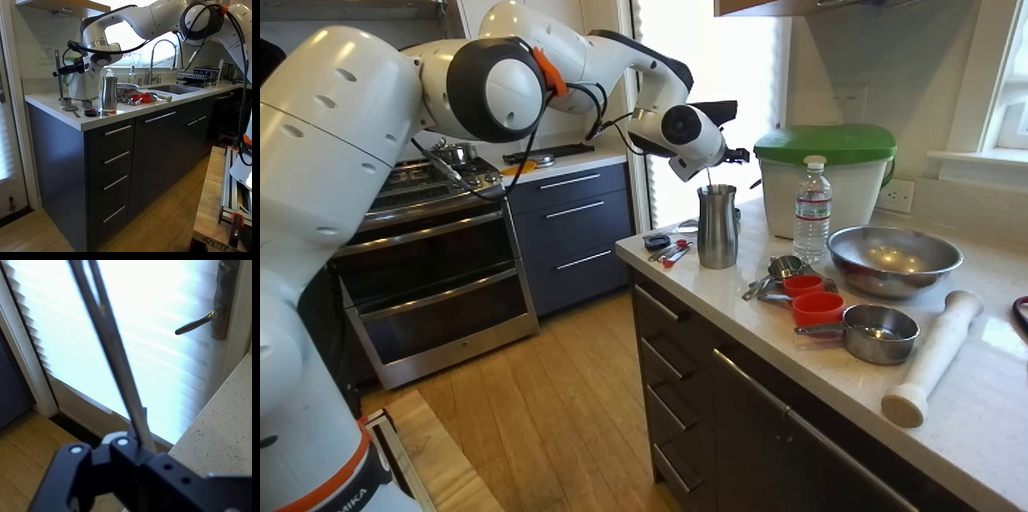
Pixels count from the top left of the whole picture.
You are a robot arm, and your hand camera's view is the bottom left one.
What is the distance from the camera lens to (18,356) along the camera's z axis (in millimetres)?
1378

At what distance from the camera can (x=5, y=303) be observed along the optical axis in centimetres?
120.9

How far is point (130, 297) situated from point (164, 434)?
520 millimetres

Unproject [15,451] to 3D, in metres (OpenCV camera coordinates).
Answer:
(-0.575, 0.348, 1.474)

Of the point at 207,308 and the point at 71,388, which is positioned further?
the point at 71,388

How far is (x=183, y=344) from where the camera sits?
0.653 meters

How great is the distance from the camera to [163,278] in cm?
58.5

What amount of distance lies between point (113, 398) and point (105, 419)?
224 millimetres

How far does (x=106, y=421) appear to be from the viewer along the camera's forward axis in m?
1.273

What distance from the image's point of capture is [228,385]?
40.0 centimetres

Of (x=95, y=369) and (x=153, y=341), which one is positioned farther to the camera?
(x=95, y=369)

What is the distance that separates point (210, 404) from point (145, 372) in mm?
465

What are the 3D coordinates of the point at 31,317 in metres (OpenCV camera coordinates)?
(-0.399, -0.294, 1.181)

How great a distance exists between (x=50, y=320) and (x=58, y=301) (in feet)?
0.473

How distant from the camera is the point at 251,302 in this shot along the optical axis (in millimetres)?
404

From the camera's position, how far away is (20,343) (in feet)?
4.354
